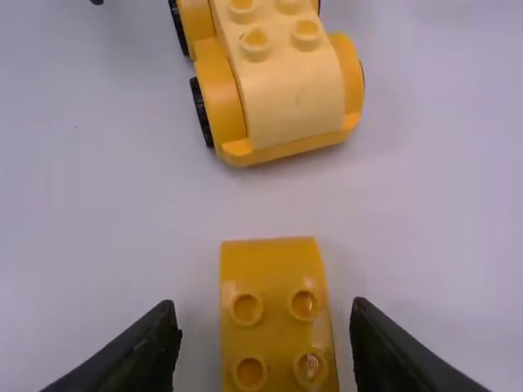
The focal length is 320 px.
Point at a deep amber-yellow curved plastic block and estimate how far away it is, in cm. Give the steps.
Pixel: (275, 326)
Edges: (220, 318), (330, 314)
Span in pixels = √((330 - 220)² + (318 - 314)²) = 110 px
Physical span ≈ 2.9 cm
Distance from the camera = focal length · physical span / span in pixels = 320 · 2.9 / 110 = 8.4 cm
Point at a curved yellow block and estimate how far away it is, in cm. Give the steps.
Pixel: (275, 269)
Edges: (220, 318), (330, 314)
Span in pixels = √((330 - 220)² + (318 - 314)²) = 110 px
Physical span ≈ 2.9 cm
Distance from the camera = focal length · physical span / span in pixels = 320 · 2.9 / 110 = 8.4 cm
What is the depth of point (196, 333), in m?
0.107
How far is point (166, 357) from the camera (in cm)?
8.5
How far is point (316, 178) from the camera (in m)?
0.127
